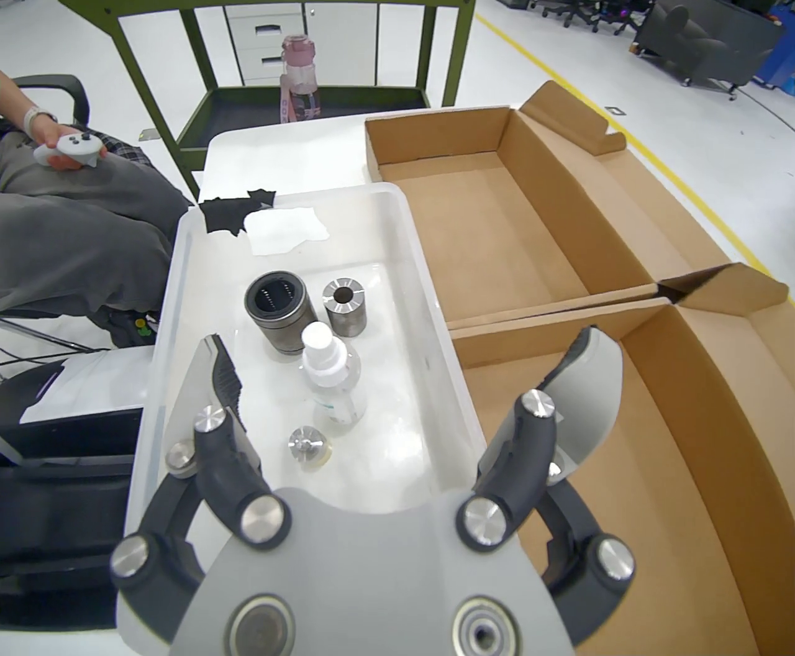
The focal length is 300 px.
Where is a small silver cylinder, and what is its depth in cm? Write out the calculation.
Position in the image: (343, 294)
Endpoints: (342, 277), (347, 336)
Apparent size = sqrt((347 - 342)^2 + (336 - 277)^2) = 59 px
True size ≈ 5.8 cm
Depth = focal length * true size / apparent size = 300 * 5.8 / 59 = 29.5 cm
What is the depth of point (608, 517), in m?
0.221
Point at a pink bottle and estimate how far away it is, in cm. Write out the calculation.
Position in the image: (299, 82)
Endpoints: (281, 78), (315, 78)
Apparent size = 315 - 281 = 34 px
True size ≈ 8.6 cm
Depth = focal length * true size / apparent size = 300 * 8.6 / 34 = 75.9 cm
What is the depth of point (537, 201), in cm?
38.5
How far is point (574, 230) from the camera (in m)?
0.333
